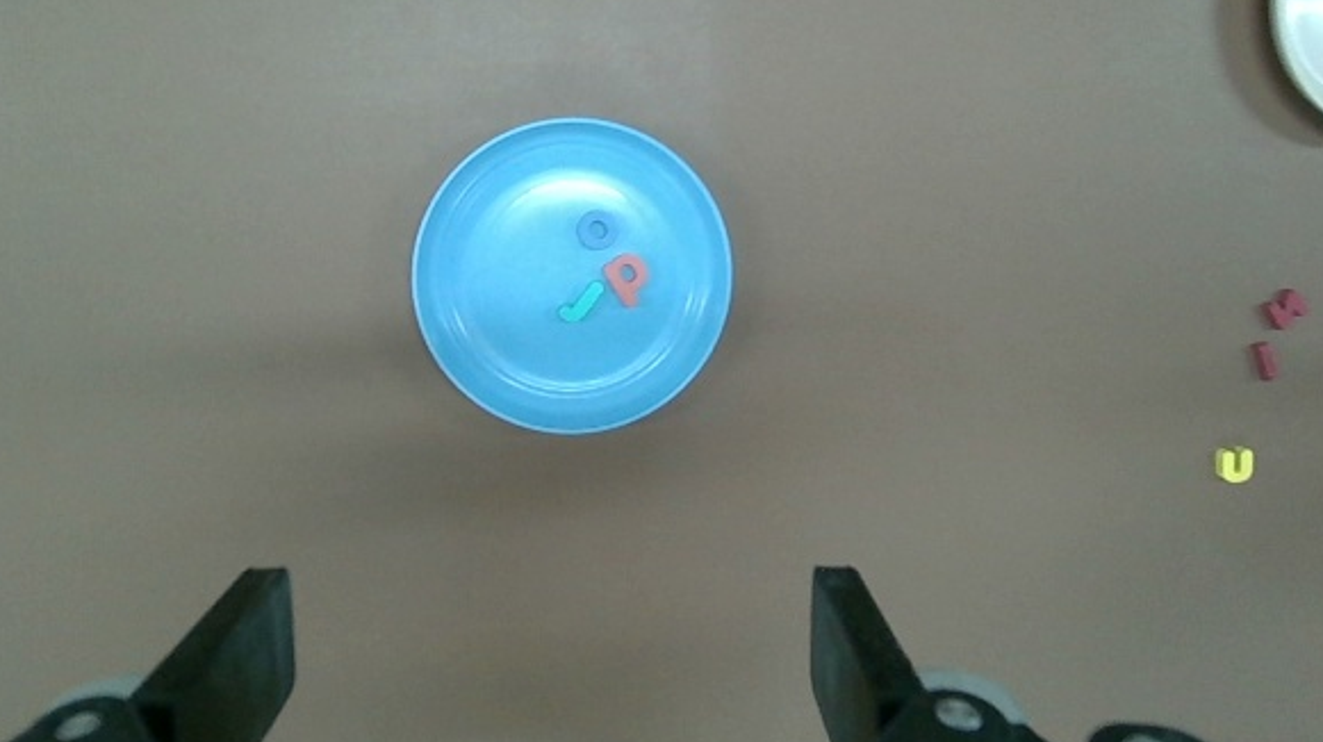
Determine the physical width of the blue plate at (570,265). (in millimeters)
198 millimeters.
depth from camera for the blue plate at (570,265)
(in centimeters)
56.2 centimeters.
